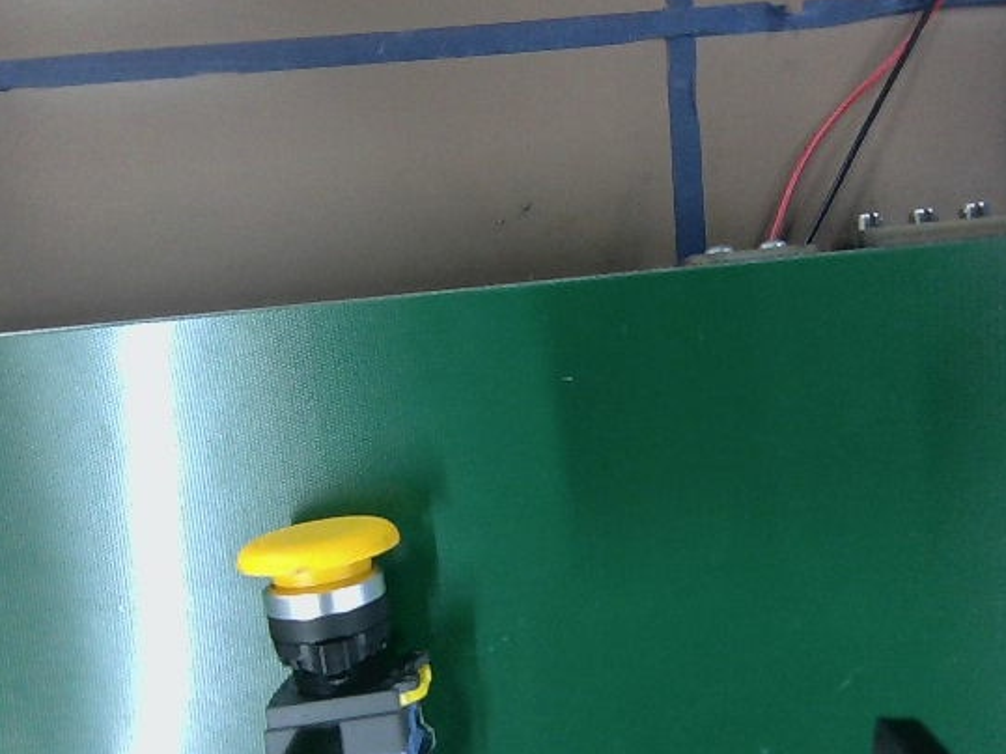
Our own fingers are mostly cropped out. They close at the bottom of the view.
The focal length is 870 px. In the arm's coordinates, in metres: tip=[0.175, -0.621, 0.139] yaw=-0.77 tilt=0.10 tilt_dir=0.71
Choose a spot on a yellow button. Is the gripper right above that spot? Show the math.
Yellow button: pixel (340, 674)
Going straight down, the gripper lands at: (582, 639)
Gap right in the picture ≈ -0.061 m
Gap up in the picture ≈ -0.002 m
Picture right, in the arm's axes = (cos(yaw), sin(yaw)) = (cos(-0.77), sin(-0.77)) = (0.718, -0.696)
Picture up, in the arm's axes = (-sin(yaw), cos(yaw)) = (0.696, 0.718)
Move = gap right × picture right + gap up × picture up = -0.061 × (0.718, -0.696) + (-0.002) × (0.696, 0.718) = (-0.045, 0.041) m
Target = tip + move = (0.175, -0.621) + (-0.045, 0.041) = (0.130, -0.580) m
Length of the move = √((-0.045)² + 0.041²) = 0.061 m
Lined up (within 0.02 m)? 0.061 ≥ 0.02, so no
